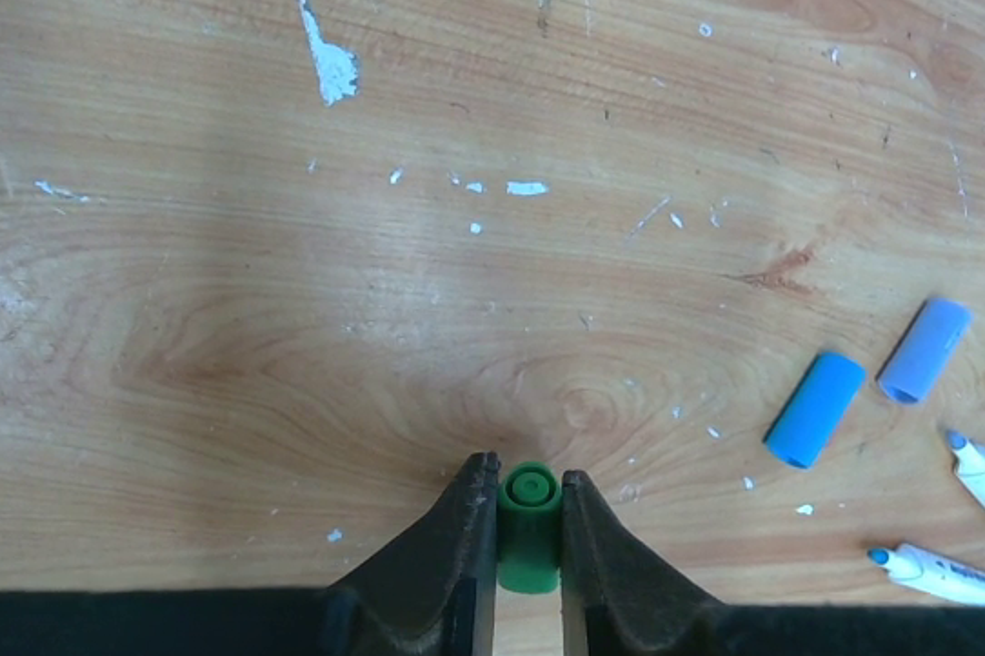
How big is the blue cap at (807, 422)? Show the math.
Physical size ≈ 3.1 cm
Endpoints: (784, 459), (847, 359)
Size in pixels = √((847 - 784)² + (459 - 359)²) = 118 px
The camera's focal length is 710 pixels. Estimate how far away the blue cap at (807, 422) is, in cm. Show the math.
Depth = focal length · physical size / size in pixels = 710 · 3.1 / 118 = 18.7 cm
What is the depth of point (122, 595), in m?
0.04
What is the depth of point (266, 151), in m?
0.12
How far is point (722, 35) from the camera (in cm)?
15.4
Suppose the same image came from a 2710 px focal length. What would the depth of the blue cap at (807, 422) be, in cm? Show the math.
Depth = focal length · physical size / size in pixels = 2710 · 3.1 / 118 = 71.2 cm
